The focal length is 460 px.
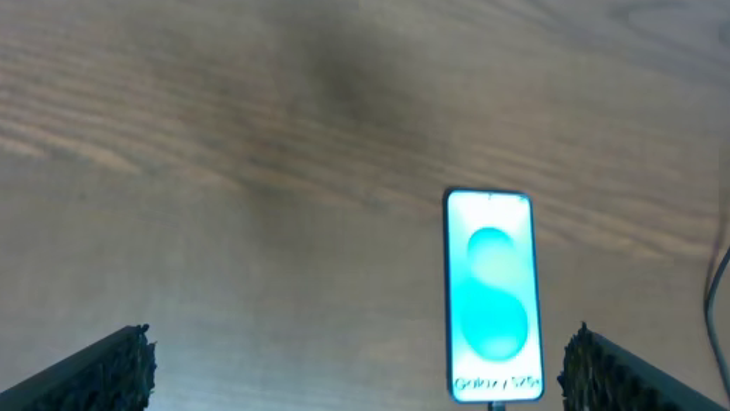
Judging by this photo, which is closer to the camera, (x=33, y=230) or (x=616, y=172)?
(x=33, y=230)

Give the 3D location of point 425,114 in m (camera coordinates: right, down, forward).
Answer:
(0.051, -0.076, 0.383)

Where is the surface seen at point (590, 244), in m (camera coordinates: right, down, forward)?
(0.194, 0.033, 0.395)

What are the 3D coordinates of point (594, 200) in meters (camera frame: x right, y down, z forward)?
(0.204, -0.004, 0.405)

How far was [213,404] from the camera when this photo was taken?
0.300 m

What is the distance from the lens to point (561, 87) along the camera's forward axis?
0.424 meters

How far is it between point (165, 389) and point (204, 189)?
0.135m

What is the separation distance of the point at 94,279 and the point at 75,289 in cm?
1.3

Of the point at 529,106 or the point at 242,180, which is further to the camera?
the point at 529,106

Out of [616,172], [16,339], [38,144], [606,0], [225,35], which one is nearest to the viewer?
[16,339]

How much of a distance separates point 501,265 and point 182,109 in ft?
0.889

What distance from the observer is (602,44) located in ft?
1.471

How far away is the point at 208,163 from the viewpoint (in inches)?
13.07

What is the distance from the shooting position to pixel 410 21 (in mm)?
400

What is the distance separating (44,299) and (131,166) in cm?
10.0

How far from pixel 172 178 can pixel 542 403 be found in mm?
323

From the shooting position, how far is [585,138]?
0.418 meters

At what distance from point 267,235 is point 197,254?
50 millimetres

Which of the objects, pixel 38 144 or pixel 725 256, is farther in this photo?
pixel 725 256

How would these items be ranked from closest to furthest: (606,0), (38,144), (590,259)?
(38,144), (590,259), (606,0)

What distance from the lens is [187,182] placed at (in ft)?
1.069

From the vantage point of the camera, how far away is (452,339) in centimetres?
34.1

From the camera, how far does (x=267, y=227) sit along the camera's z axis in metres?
0.333
